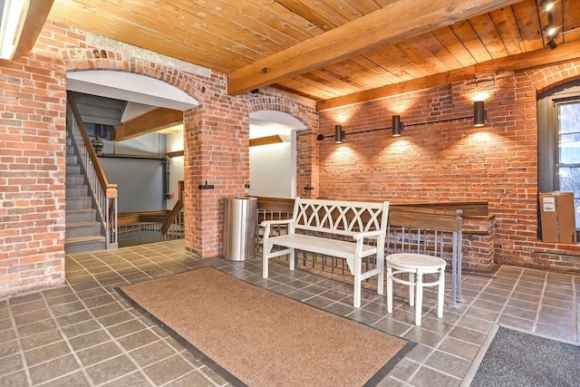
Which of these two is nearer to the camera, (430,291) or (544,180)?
(430,291)

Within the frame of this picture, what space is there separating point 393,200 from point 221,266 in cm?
315

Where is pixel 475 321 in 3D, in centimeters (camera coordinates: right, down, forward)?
(157, 108, 254)

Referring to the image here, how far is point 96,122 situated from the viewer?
8.18 m

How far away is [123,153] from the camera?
397 inches

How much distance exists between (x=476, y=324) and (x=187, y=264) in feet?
11.3

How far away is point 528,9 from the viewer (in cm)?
302

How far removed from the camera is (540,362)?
198 cm

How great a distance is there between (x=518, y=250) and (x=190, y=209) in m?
4.84

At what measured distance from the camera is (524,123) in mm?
4117

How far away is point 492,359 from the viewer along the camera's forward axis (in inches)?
79.3

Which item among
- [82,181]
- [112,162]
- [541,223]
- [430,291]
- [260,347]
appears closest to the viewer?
[260,347]

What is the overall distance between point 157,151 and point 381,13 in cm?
978

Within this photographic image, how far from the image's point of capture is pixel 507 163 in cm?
425

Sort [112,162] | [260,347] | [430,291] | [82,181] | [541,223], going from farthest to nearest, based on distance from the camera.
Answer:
[112,162] → [82,181] → [541,223] → [430,291] → [260,347]

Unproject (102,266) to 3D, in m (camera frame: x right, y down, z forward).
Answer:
(-2.49, 0.98, 4.01)

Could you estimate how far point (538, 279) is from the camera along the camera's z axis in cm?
362

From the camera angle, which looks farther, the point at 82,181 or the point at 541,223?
the point at 82,181

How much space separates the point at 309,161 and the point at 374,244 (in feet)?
8.48

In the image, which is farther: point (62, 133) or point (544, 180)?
point (544, 180)

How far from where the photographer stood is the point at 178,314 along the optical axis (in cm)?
263

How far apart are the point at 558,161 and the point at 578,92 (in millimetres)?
903

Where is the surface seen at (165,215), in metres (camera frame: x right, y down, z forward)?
(-4.12, 0.72, 9.96)
